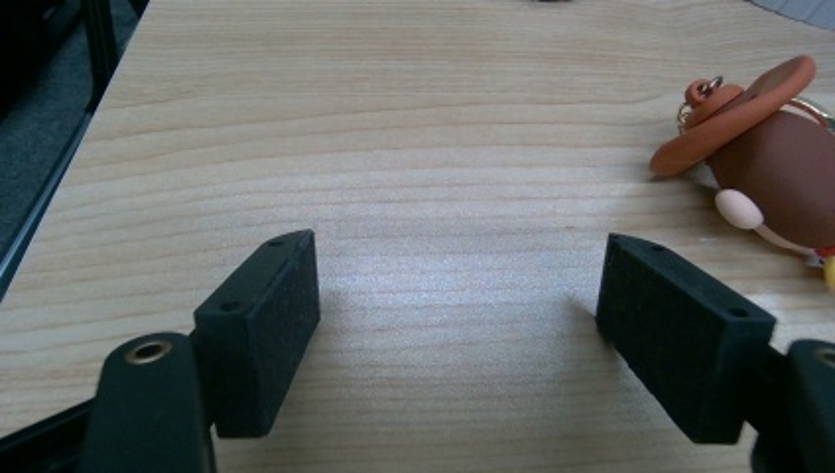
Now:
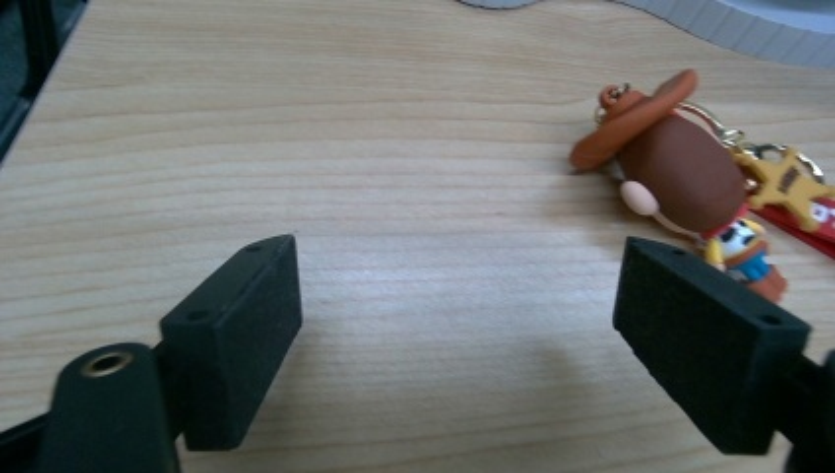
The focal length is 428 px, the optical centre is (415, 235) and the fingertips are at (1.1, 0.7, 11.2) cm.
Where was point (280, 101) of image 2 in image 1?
[329, 110]
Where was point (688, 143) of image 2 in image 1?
[802, 145]
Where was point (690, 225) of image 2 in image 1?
[803, 241]
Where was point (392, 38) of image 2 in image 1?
[444, 38]
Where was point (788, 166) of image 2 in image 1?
out of view
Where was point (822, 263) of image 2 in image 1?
out of view
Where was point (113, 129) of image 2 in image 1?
[163, 145]
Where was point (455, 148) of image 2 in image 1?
[517, 156]
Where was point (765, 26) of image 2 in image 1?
out of view
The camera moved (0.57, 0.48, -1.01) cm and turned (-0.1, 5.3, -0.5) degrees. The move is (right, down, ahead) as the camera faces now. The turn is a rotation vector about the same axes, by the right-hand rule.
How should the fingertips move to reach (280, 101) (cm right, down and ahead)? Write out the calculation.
In image 1: (329, 110)
Lens distortion: small
Corrected for the turn = (329, 110) rotated by (0.1, -5.3, 0.5) degrees = (288, 105)
Disparity in x = 288 - 280 = 8 px, too small to triangulate
Estimated depth: about 14.5 cm
Right of the camera = (x - centre x) * depth / focal length = (280 - 415) * 14.5 / 428 = -4.6 cm
Down from the camera = (y - centre y) * depth / focal length = (101 - 235) * 14.5 / 428 = -4.5 cm
Offset = (right, down, depth) - fingertips = (-4.6, -4.5, 14.5) - (1.1, 0.7, 11.2) = (-5.7, -5.2, 3.3) cm
If I closed now, would that point be between the fingertips? no
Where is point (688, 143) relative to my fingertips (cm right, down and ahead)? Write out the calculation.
In image 1: (802, 145)
Lens distortion: small
Corrected for the turn = (802, 145) rotated by (0.1, -5.3, 0.5) degrees = (736, 154)
Disparity in x = 736 - 688 = 48 px
Pixels from centre = 736 - 415 = 321 px
Depth = (focal length * move right - pixels from centre * move ahead) / disparity = (428 * 0.57 - 321 * (-1.01)) / 48 = (243.96 - (-324.21)) / 48 = 568.17 / 48 = 11.8 cm
Right of the camera = (x - centre x) * depth / focal length = (688 - 415) * 11.8 / 428 = 7.5 cm
Down from the camera = (y - centre y) * depth / focal length = (143 - 235) * 11.8 / 428 = -2.5 cm
Offset = (right, down, depth) - fingertips = (7.5, -2.5, 11.8) - (1.1, 0.7, 11.2) = (6.4, -3.2, 0.6) cm
If I closed now, would that point be between the fingertips? no
